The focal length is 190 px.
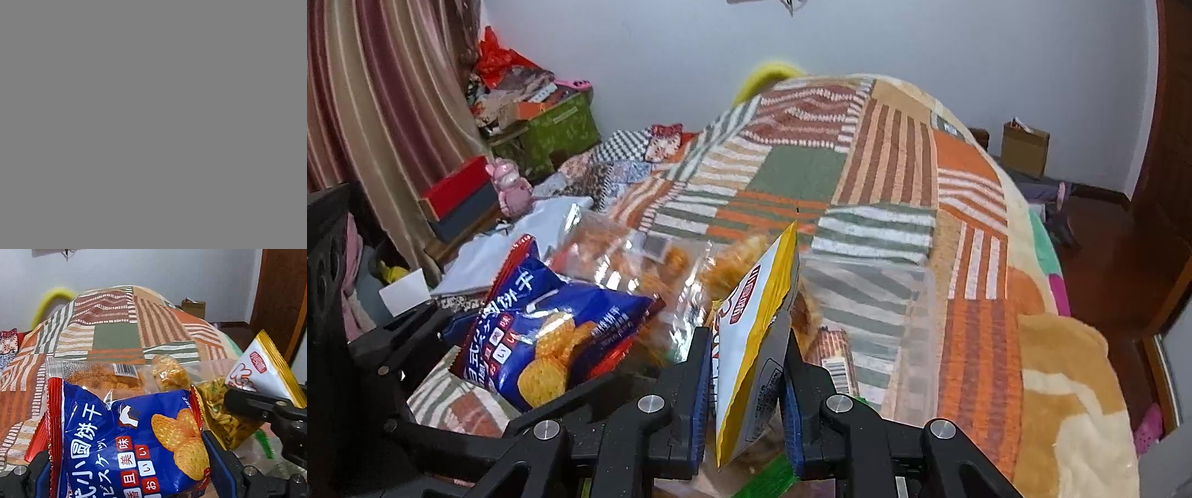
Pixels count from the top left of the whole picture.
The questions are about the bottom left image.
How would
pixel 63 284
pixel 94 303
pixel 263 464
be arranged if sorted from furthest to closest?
1. pixel 63 284
2. pixel 94 303
3. pixel 263 464

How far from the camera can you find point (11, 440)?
0.621 feet

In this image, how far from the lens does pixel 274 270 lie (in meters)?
1.479

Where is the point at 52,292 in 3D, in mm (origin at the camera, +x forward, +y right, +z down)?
(1173, -761, -644)

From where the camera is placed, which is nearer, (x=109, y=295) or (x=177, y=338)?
(x=177, y=338)

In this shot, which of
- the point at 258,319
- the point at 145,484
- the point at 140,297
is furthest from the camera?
the point at 258,319

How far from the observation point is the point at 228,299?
6.150 ft

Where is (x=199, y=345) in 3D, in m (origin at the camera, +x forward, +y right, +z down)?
(0.420, 0.109, -0.065)

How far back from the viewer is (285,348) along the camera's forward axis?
62.46 inches

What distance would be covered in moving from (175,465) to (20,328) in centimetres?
162.5

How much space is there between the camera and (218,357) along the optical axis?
433 millimetres

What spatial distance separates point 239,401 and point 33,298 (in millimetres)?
1529

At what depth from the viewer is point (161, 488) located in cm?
6.9

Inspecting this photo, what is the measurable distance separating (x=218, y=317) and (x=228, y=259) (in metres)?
0.700

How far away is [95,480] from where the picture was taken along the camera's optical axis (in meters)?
0.067

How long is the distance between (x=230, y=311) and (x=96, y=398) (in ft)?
7.370

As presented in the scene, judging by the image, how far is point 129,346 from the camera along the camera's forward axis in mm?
405

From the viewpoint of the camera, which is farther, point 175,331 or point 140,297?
point 140,297

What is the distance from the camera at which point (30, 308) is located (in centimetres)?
115.7

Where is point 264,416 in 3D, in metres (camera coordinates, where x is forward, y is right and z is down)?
(0.097, 0.069, 0.025)

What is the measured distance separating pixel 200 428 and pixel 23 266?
60.41 inches

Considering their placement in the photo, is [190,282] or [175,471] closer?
[175,471]

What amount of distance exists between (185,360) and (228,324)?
2.013 meters
